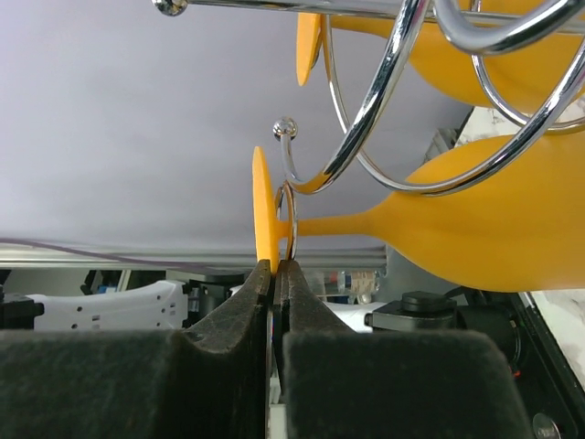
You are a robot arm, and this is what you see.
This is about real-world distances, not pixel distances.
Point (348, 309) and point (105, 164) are 41 cm apart.
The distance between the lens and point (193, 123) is 48 cm.
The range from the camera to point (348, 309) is 37 cm.
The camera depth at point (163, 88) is 44 cm.
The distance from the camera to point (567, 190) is 15 cm.
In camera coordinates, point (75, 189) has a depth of 56 cm.
